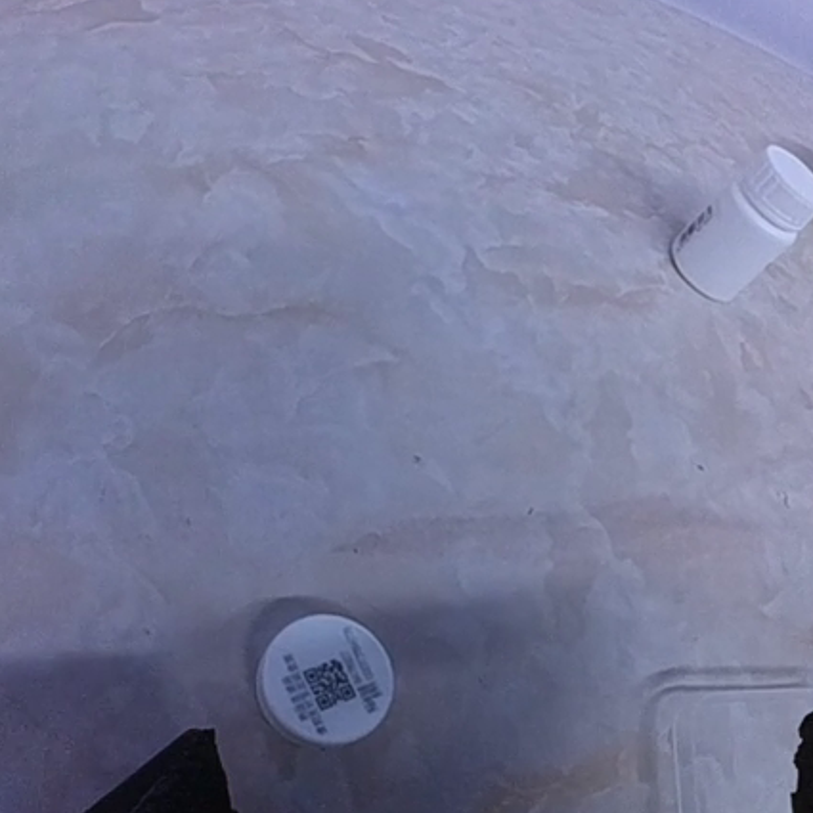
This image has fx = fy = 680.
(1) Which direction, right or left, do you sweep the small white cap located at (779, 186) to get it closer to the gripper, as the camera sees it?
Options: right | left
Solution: left
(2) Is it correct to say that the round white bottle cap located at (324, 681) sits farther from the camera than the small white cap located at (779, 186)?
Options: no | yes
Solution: no
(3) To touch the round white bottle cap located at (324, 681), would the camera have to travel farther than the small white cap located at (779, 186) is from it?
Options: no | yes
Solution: no
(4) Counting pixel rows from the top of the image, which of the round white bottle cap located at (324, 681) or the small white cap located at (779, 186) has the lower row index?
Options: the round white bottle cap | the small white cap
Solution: the small white cap
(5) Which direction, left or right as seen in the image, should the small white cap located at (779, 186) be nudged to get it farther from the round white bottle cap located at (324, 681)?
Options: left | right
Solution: right
